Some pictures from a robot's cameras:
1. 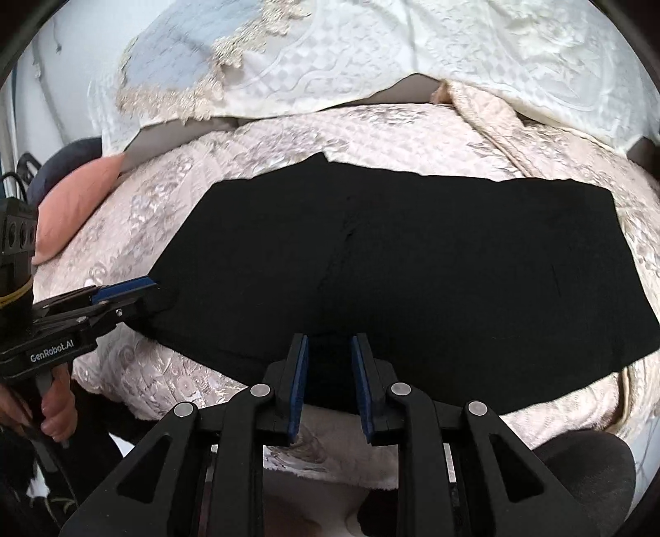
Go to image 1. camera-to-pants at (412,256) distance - 16 cm
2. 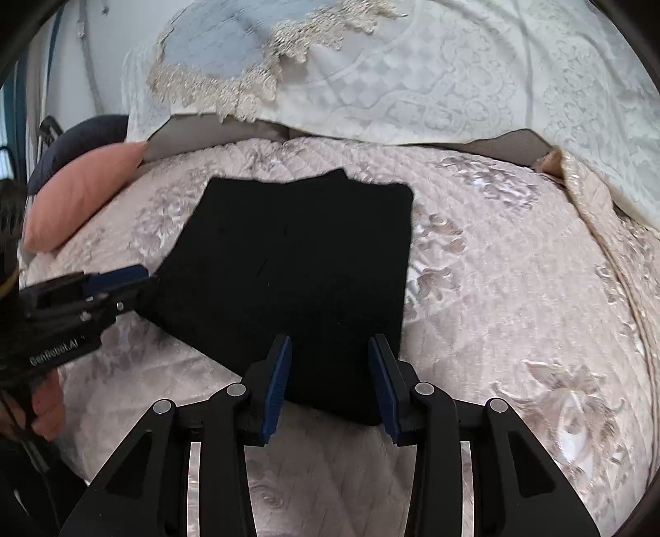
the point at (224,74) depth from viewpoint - 39 cm
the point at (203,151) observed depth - 51 cm
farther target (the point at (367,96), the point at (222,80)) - The point at (222,80)
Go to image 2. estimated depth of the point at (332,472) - 10 cm
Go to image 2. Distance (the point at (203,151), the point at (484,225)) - 60 cm
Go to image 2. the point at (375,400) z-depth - 12 cm
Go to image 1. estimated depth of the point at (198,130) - 55 cm
